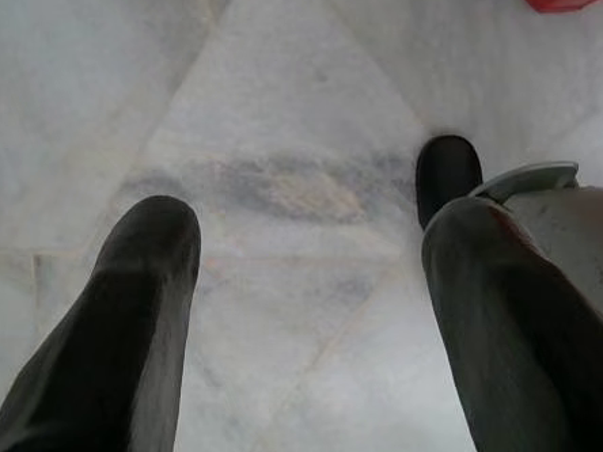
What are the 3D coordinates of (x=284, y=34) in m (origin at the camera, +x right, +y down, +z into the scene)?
(-0.020, -0.214, 0.613)

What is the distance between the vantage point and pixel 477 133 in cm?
61.7

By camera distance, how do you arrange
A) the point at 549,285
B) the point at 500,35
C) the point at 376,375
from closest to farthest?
the point at 549,285 → the point at 500,35 → the point at 376,375

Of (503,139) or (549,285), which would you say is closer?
(549,285)

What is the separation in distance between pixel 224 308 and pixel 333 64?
317 millimetres

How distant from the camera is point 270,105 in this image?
629mm

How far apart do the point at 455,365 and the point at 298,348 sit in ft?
1.961

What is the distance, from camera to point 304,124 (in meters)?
0.630

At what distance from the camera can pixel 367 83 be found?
61.6 centimetres

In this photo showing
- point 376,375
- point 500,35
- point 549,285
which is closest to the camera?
point 549,285

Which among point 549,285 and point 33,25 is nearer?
point 549,285

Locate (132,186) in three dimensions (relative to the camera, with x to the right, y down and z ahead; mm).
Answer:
(-207, -48, 662)

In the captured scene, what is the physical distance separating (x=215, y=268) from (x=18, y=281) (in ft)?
0.876

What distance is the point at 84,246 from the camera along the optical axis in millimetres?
682

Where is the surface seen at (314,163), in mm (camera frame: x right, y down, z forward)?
(14, -72, 637)

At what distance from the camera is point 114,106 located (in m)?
0.645

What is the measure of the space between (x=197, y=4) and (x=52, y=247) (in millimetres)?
351

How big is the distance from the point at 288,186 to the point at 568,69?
0.327 m

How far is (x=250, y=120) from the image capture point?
634 millimetres

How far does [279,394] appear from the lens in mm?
692

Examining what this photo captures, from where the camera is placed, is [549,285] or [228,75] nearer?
[549,285]

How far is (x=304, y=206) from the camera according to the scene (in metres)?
0.647

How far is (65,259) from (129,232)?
658 millimetres
